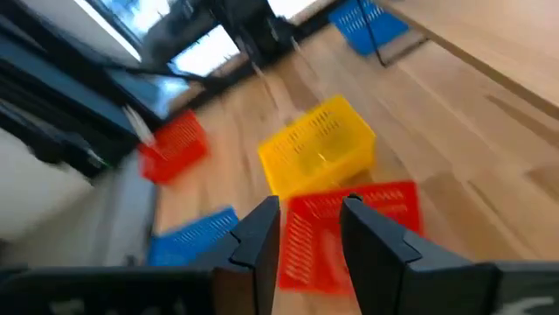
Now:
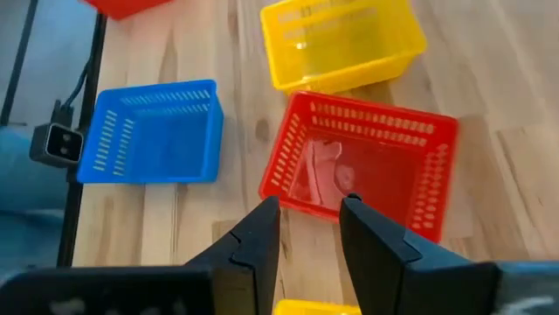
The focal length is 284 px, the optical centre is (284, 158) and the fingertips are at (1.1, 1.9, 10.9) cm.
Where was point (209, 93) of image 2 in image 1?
[230, 217]
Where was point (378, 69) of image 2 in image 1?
[349, 162]
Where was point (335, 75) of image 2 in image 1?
[320, 176]
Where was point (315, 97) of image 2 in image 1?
[306, 196]
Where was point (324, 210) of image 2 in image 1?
[340, 287]
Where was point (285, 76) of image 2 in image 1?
[282, 188]
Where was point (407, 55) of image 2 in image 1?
[364, 146]
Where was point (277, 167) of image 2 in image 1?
[291, 261]
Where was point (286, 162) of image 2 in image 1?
[300, 256]
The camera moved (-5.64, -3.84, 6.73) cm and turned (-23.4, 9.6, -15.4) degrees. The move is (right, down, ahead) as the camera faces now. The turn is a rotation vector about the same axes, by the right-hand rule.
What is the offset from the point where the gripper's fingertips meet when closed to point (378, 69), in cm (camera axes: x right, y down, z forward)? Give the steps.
Same point in image 1: (349, 162)
Lens distortion: small
Without the rotation = (349, 162) rotated by (23.4, -9.6, 15.4) degrees = (316, 55)
Parallax in x = 316 - 378 = -62 px
Pixels from centre = 316 - 284 = 32 px
Depth = (focal length · move right - pixels from centre · move ahead) / parallax = (284 · (-5.64) - 32 · 6.73) / (-62) = (-1601.76 - 215.36) / (-62) = -1817.12 / (-62) = 29.3 cm
Right of the camera = (x - centre x) · depth / focal length = (378 - 284) · 29.3 / 284 = 9.7 cm
Down from the camera = (y - centre y) · depth / focal length = (69 - 158) · 29.3 / 284 = -9.2 cm
Offset = (right, down, depth) - fingertips = (9.7, -9.2, 29.3) - (1.1, 1.9, 10.9) = (8.6, -11.1, 18.4) cm
Between the fingers? no
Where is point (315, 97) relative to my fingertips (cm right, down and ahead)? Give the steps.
Same point in image 1: (306, 196)
Lens distortion: small
Without the rotation = (306, 196) rotated by (23.4, -9.6, 15.4) degrees = (263, 77)
Parallax in x = 263 - 315 = -52 px
Pixels from centre = 263 - 284 = -21 px
Depth = (focal length · move right - pixels from centre · move ahead) / parallax = (284 · (-5.64) - (-21) · 6.73) / (-52) = (-1601.76 - (-141.33)) / (-52) = -1460.43 / (-52) = 28.1 cm
Right of the camera = (x - centre x) · depth / focal length = (315 - 284) · 28.1 / 284 = 3.1 cm
Down from the camera = (y - centre y) · depth / focal length = (97 - 158) · 28.1 / 284 = -6.0 cm
Offset = (right, down, depth) - fingertips = (3.1, -6.0, 28.1) - (1.1, 1.9, 10.9) = (2.0, -7.9, 17.2) cm
Between the fingers? no
